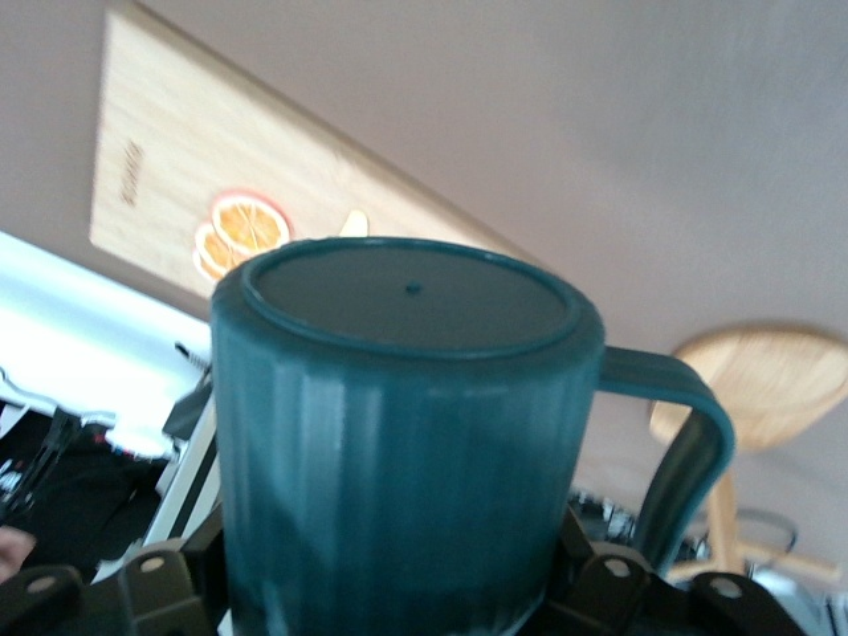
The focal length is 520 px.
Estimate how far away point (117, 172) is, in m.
0.364
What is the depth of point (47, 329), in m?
0.661
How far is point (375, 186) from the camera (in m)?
0.329
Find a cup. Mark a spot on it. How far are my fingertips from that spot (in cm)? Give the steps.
Where the fingertips would meet: at (395, 517), depth ≈ 16.4 cm
Cup: at (399, 424), depth ≈ 7.7 cm
Ahead = object depth - fingertip depth = 7.7 - 16.4 = -8.7 cm
Right of the fingertips ≈ 0.6 cm
Down from the fingertips ≈ -4.7 cm
Distance = sqrt(ahead^2 + right^2 + down^2) = sqrt((-8.7)^2 + 0.6^2 + (-4.7)^2) = 9.9 cm
